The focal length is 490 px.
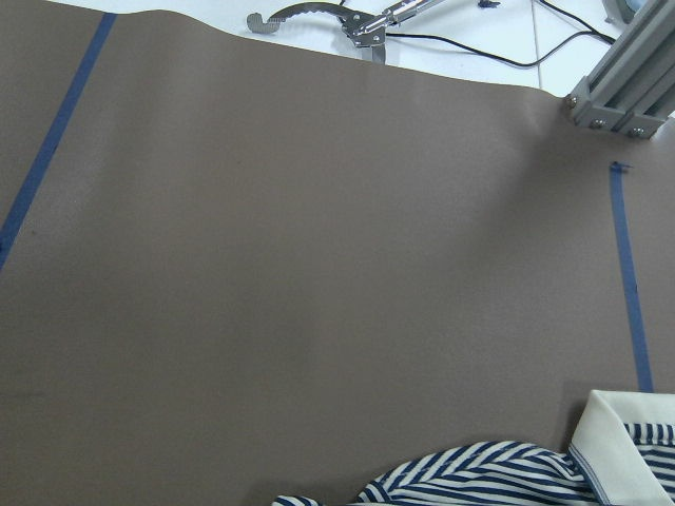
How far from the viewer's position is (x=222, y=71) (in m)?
0.366

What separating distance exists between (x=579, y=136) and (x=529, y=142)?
0.044m

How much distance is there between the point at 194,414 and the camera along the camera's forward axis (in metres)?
0.262

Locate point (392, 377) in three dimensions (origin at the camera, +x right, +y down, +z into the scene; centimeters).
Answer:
(3.2, 7.1, 28.4)

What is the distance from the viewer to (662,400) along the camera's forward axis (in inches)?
11.70

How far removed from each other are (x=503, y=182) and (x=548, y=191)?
35mm

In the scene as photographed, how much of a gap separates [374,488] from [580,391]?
139 mm

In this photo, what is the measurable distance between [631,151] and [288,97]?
272 mm

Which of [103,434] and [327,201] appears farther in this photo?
[327,201]

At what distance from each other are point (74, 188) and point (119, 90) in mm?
84

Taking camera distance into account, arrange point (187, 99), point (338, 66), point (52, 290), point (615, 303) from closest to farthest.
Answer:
point (52, 290) → point (615, 303) → point (187, 99) → point (338, 66)

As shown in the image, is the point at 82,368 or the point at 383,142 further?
the point at 383,142

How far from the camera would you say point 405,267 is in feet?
1.038

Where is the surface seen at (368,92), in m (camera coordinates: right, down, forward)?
(0.023, -0.126, 0.377)

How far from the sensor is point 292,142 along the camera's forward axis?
347 mm

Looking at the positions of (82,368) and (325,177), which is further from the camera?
(325,177)

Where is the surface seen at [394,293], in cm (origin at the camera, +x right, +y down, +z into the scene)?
(3.6, 2.4, 30.7)

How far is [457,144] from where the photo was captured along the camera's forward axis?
0.366 meters

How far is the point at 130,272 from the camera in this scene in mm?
291

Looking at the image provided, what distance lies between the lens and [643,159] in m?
0.385

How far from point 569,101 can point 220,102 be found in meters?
0.271

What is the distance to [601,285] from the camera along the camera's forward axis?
0.331 metres

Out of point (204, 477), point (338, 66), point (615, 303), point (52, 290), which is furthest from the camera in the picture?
point (338, 66)
